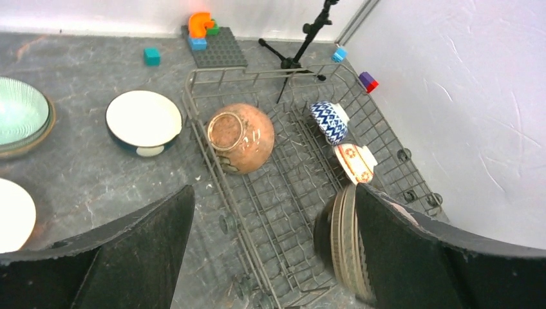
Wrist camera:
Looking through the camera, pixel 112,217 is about 41.7cm away.
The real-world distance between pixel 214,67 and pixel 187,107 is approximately 13.7cm.
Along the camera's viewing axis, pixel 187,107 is 56.3cm out.
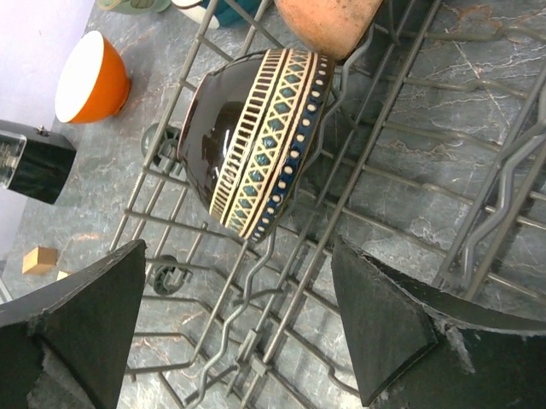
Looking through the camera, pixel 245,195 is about 17.2cm away.
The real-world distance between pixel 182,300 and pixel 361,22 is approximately 22.2cm.
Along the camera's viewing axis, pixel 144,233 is 36.5cm out.
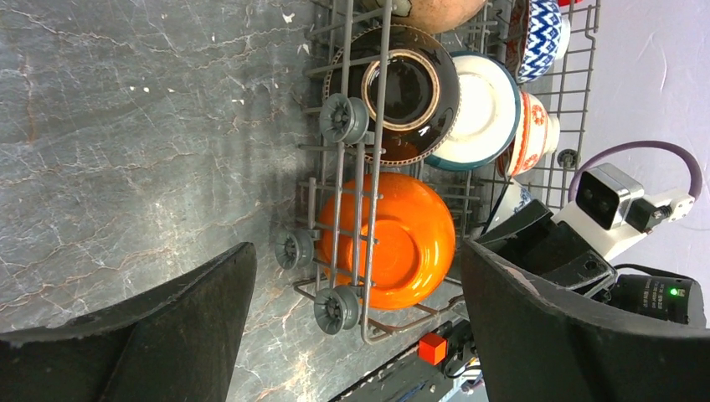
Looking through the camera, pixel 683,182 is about 60.1cm away.
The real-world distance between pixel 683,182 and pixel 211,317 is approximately 77.2cm.
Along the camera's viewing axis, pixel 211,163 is 24.5cm out.
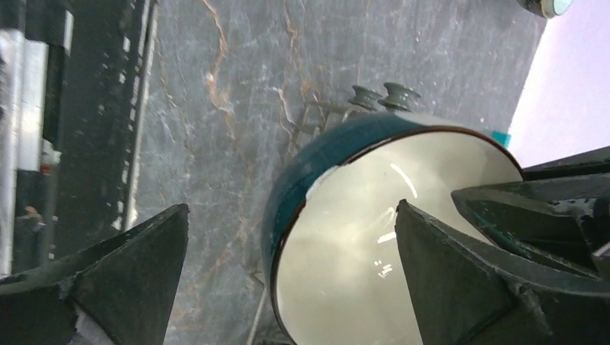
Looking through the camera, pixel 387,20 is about 36.3cm away.
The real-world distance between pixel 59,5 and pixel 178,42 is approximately 6.6cm.
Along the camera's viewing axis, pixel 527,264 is 8.8cm out.
